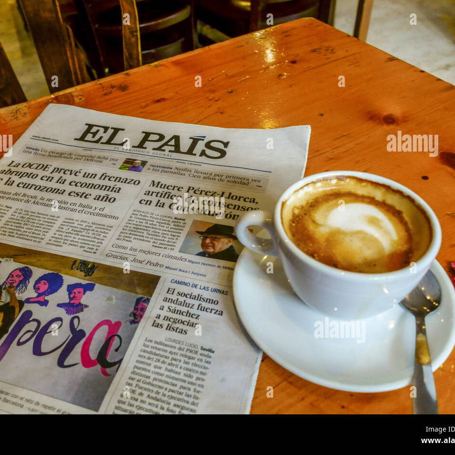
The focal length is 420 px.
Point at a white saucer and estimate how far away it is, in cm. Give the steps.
Position in the image: (338, 354)
Edge pixels: (237, 309), (448, 356)
Size in pixels = √((448 - 237)² + (356 - 309)²) = 216 px
True size ≈ 13.5 cm
Depth = focal length × true size / size in pixels = 420 × 13.5 / 216 = 26.2 cm
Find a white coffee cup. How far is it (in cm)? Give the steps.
Position in the image: (332, 279)
Edge pixels: (235, 232), (418, 281)
Size in pixels = √((418 - 235)² + (281 - 232)²) = 189 px
True size ≈ 11.5 cm
Depth = focal length × true size / size in pixels = 420 × 11.5 / 189 = 25.6 cm
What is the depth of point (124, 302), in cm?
31.0
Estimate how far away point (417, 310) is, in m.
0.273
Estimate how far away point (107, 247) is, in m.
0.349
